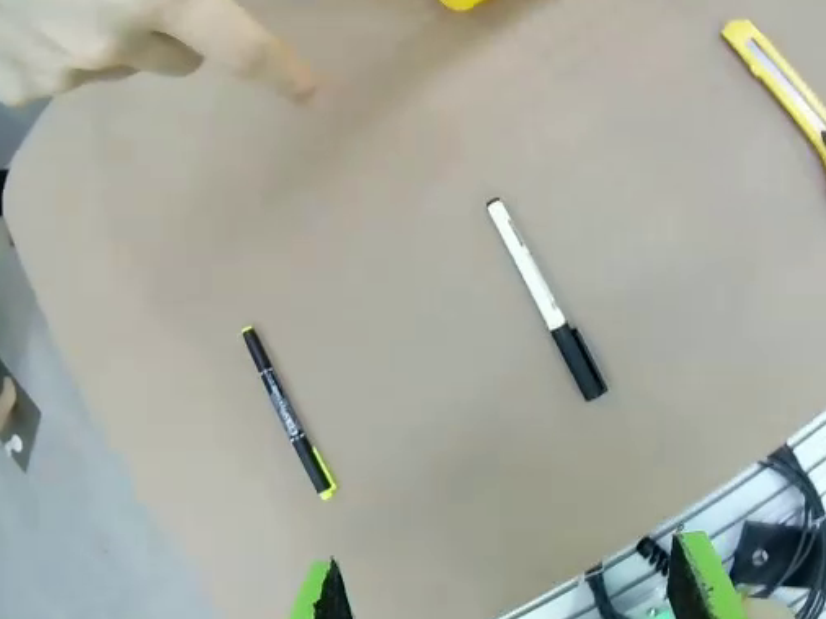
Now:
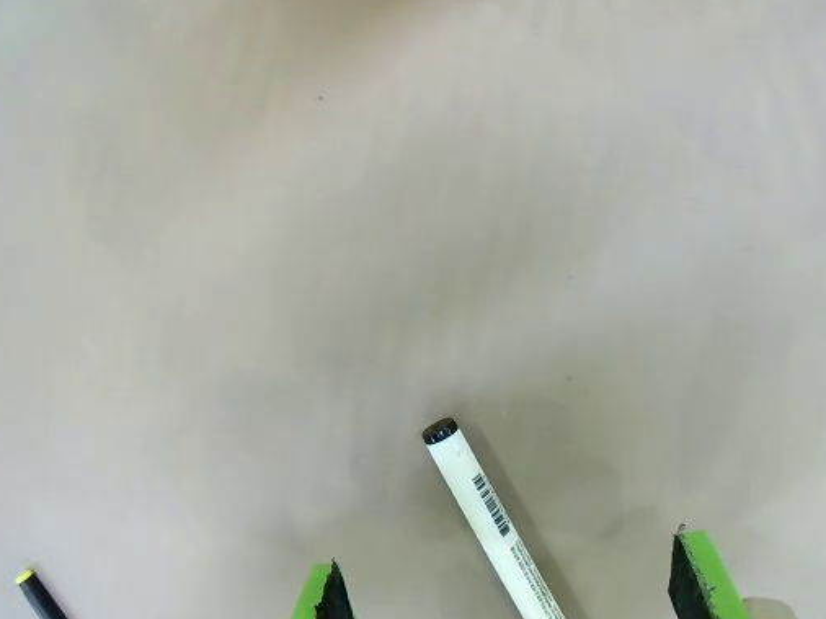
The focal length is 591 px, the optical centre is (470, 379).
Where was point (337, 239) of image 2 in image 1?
[450, 134]
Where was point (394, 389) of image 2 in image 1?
[473, 193]
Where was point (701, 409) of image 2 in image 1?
[605, 194]
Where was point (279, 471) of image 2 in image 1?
[419, 236]
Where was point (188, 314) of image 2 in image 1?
[382, 168]
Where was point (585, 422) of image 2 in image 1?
[554, 202]
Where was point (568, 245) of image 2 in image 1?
[541, 131]
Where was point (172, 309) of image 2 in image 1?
[374, 167]
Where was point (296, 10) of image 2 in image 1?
[431, 48]
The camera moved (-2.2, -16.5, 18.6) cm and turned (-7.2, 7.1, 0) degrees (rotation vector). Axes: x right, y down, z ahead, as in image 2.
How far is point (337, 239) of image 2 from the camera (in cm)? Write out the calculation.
Same point in image 1: (450, 134)
Lens distortion: too large to triangulate
Estimated depth ≈ 14.8 cm
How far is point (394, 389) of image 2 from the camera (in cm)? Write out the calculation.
Same point in image 1: (473, 193)
Lens distortion: small
Corrected for the turn = (473, 193) rotated by (7.2, -7.1, 0) degrees = (398, 106)
Shift in y = 106 - 389 = -283 px
Pixels from centre = 106 - 379 = -273 px
Depth = (focal length · move down - pixels from centre · move ahead) / shift = (591 · (-16.5) - (-273) · 18.6) / (-283) = (-9751.5 - (-5077.8)) / (-283) = -4673.7 / (-283) = 16.5 cm
